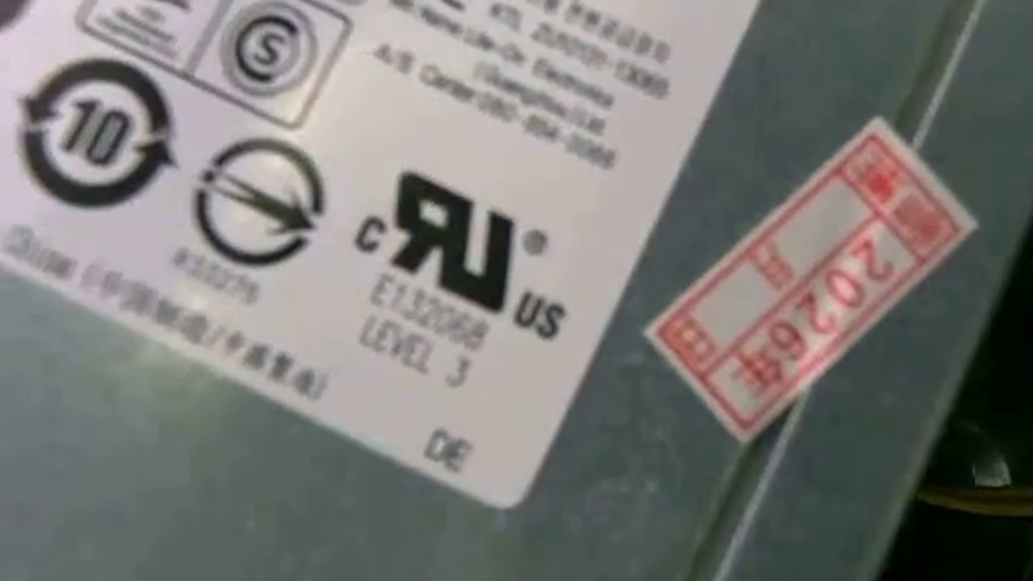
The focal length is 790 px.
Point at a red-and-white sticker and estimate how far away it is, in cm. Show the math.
Location: (807, 279)
Edge pixels: (695, 387), (929, 171)
Size in pixels = √((929 - 695)² + (387 - 171)²) = 318 px
Physical size ≈ 1.5 cm
Depth = focal length × physical size / size in pixels = 790 × 1.5 / 318 = 3.7 cm
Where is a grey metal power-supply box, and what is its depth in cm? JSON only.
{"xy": [205, 541], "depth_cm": 3.5}
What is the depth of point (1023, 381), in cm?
18.9
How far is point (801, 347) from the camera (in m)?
0.036
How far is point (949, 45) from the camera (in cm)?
3.8
